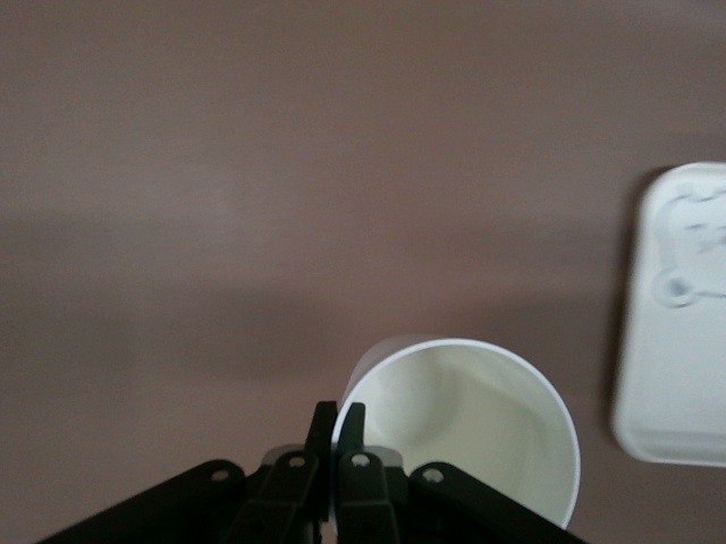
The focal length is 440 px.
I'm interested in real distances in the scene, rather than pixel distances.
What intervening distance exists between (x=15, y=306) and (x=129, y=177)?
0.461ft

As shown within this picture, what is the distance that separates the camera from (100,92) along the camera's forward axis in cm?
32.2

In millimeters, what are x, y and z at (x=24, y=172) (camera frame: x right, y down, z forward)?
(-260, -79, 331)

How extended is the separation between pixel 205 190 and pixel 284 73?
0.103 meters

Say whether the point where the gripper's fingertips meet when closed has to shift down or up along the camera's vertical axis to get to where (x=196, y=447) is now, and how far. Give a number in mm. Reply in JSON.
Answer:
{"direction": "down", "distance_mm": 75}

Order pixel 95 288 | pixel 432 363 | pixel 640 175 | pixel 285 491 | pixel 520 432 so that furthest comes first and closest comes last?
pixel 95 288
pixel 640 175
pixel 432 363
pixel 520 432
pixel 285 491

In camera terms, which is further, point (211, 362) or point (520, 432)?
point (211, 362)

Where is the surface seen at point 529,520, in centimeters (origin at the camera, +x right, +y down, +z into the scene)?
(3.5, 5.3, 9.5)

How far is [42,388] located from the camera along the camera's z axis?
35.1 centimetres

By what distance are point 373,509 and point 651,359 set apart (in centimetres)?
31.4

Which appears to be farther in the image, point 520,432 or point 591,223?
point 591,223

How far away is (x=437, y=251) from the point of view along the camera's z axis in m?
0.326

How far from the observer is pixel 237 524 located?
8.9cm

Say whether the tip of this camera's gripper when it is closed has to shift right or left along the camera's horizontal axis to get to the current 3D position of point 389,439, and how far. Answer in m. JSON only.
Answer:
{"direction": "right", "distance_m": 0.021}

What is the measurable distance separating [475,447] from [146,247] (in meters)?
0.279

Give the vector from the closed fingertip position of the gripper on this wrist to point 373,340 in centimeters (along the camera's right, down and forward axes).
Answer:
(1.6, -1.4, 17.2)

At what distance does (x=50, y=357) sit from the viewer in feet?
1.141

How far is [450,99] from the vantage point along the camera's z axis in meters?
0.314

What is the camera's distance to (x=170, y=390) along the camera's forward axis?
0.347m

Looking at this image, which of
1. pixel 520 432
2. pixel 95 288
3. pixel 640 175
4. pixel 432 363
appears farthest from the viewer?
pixel 95 288

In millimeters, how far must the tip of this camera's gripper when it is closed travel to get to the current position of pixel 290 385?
186

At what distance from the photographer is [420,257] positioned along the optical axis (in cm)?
32.8

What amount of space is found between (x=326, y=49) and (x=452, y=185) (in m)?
0.133

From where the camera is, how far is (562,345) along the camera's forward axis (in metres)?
0.331

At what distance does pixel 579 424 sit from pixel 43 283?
431mm

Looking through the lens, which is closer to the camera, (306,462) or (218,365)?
(306,462)

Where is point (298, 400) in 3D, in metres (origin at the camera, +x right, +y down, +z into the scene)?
(-0.053, 0.097, 0.344)
